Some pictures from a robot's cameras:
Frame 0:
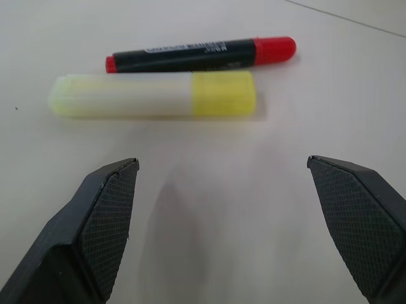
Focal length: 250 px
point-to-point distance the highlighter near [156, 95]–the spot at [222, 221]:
8 cm.
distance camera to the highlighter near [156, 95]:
14 cm.
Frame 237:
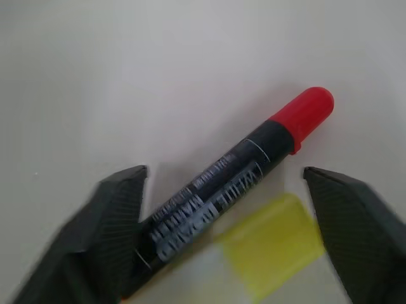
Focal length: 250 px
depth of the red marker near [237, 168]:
10 cm.
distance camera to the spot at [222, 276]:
10 cm.
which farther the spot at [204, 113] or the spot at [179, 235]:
The spot at [204, 113].
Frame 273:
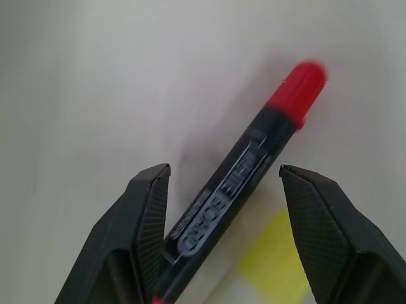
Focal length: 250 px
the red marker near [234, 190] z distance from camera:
10 cm.
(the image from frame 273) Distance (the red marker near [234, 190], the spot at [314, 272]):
4 cm.
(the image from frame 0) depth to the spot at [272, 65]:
18 cm.
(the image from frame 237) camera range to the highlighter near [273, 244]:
10 cm.
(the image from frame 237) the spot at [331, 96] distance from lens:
12 cm.
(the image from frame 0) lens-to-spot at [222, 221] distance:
12 cm.
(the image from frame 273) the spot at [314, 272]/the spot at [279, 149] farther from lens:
The spot at [279, 149].
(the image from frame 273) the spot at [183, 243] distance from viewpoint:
10 cm.
